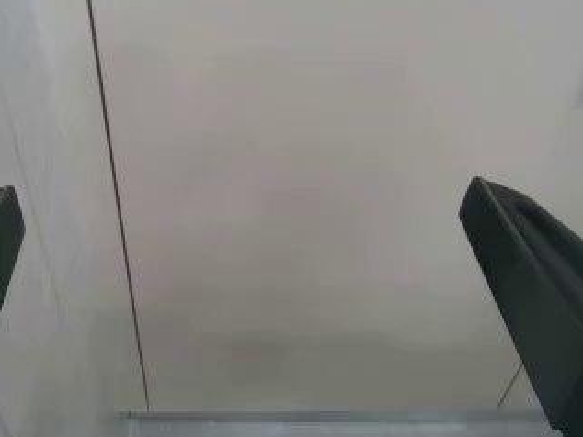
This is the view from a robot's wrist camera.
### Is pixel (469, 386) at a shallower depth than pixel (444, 107)? Write 1 for yes and 0 for no.
0

### Say the depth of pixel (442, 228). Reply in plain English.
Along the camera's viewing axis, pixel (442, 228) is 20.5 in out.

### How far is pixel (385, 180) away from pixel (469, 386)? Reply in plain English.
Between pixel (385, 180) and pixel (469, 386), the distance is 12.7 in.

### Say the depth of pixel (385, 180). Reply in plain English.
From the lens, pixel (385, 180) is about 18.9 in away.

